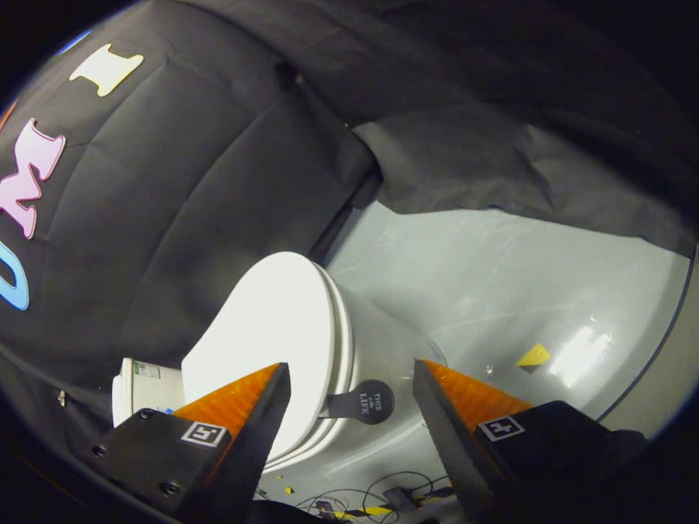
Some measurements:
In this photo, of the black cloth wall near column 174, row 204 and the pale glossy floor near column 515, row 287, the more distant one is the black cloth wall.
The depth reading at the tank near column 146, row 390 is 37 cm.
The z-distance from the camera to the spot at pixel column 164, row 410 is 36 cm.
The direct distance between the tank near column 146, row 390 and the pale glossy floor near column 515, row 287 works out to 80 cm.
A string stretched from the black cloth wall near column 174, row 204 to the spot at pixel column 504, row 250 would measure 82 cm.
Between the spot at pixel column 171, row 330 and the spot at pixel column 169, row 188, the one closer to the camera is the spot at pixel column 169, row 188.
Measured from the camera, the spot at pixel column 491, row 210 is 56 cm away.
